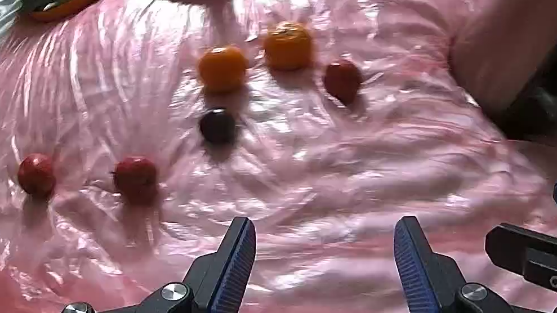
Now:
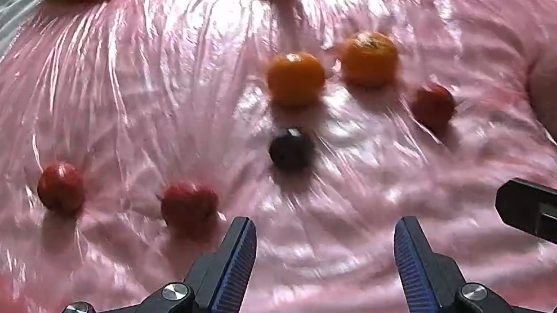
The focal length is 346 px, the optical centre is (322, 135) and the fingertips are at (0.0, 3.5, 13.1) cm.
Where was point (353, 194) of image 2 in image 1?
[268, 158]
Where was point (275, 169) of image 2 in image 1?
[205, 143]
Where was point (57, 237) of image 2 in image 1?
[34, 215]
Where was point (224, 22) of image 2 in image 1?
[165, 28]
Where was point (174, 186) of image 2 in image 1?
[122, 162]
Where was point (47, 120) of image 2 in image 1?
[23, 124]
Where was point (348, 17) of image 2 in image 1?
[272, 12]
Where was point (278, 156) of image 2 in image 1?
[207, 132]
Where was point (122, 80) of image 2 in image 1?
[82, 84]
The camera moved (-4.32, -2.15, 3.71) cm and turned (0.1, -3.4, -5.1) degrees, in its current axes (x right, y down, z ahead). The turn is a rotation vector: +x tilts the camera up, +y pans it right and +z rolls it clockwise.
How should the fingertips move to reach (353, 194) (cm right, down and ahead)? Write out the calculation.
Same point in image 1: (268, 158)
Lens distortion: small
With the camera's turn undone = (268, 158) rotated by (-0.1, 3.4, 5.1) degrees = (287, 154)
Disparity in x = 287 - 353 = -66 px
Pixels from centre = 287 - 322 = -35 px
Depth = (focal length × move right - pixels from centre × move ahead) / disparity = (346 × (-4.32) - (-35) × 3.71) / (-66) = (-1494.72 - (-129.85)) / (-66) = -1364.87 / (-66) = 20.7 cm
Right of the camera = (x - centre x) × depth / focal length = (353 - 322) × 20.7 / 346 = 1.9 cm
Down from the camera = (y - centre y) × depth / focal length = (194 - 135) × 20.7 / 346 = 3.5 cm
Offset = (right, down, depth) - fingertips = (1.9, 3.5, 20.7) - (0.0, 3.5, 13.1) = (1.9, 0.0, 7.6) cm
Between the fingers? no
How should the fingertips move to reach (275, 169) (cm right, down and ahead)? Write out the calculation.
Same point in image 1: (205, 143)
Lens distortion: too large to triangulate
Depth ≈ 21.1 cm
Right of the camera = (x - centre x) × depth / focal length = (275 - 322) × 21.1 / 346 = -2.9 cm
Down from the camera = (y - centre y) × depth / focal length = (169 - 135) × 21.1 / 346 = 2.1 cm
Offset = (right, down, depth) - fingertips = (-2.9, 2.1, 21.1) - (0.0, 3.5, 13.1) = (-2.9, -1.4, 8.0) cm
Between the fingers? no
